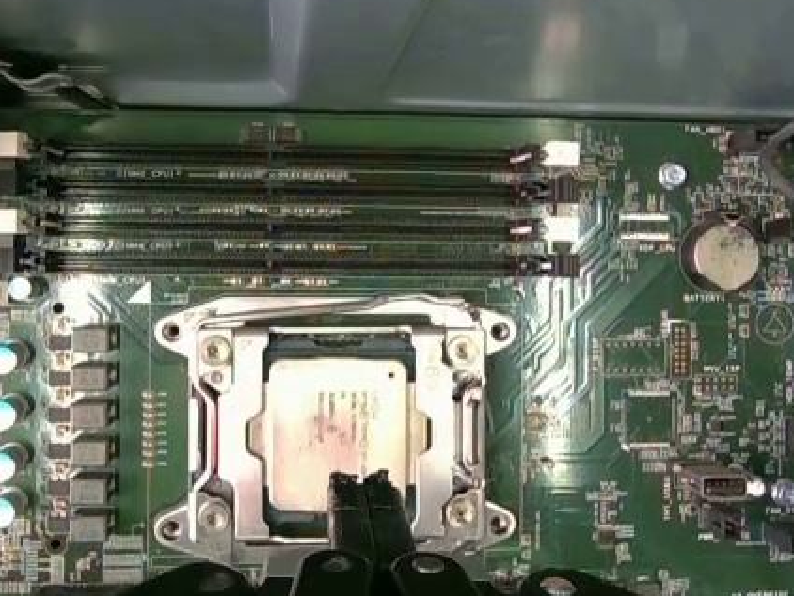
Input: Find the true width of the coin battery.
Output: 2.3 cm.
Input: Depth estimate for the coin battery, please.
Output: 21.7 cm.
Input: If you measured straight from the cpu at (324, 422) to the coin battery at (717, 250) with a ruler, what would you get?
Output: 12.5 cm.
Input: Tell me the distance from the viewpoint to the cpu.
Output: 20.8 cm.
